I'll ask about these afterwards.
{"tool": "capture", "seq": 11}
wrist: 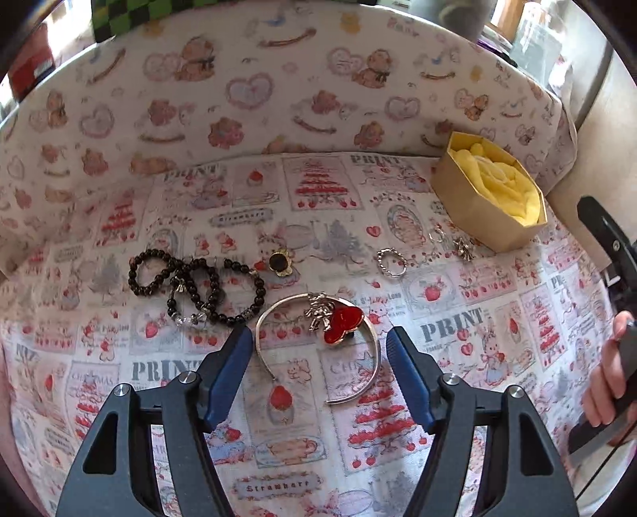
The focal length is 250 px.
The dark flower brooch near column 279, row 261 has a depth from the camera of 149 millimeters.
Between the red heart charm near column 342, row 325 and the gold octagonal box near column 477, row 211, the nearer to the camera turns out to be the red heart charm.
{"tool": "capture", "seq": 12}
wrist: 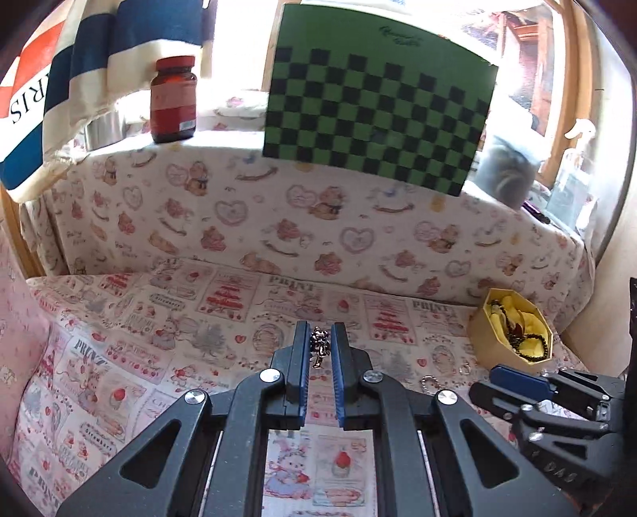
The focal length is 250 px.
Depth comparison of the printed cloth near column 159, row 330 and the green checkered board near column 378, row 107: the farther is the printed cloth.
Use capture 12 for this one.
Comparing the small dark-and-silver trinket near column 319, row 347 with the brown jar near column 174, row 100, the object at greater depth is the brown jar.
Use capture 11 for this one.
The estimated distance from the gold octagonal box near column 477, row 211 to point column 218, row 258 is 193 millimeters.
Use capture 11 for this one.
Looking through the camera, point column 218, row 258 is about 145 millimeters away.
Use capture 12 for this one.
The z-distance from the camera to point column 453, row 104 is 136 millimeters.
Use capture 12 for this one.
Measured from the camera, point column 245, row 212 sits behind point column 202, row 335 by 34 millimeters.
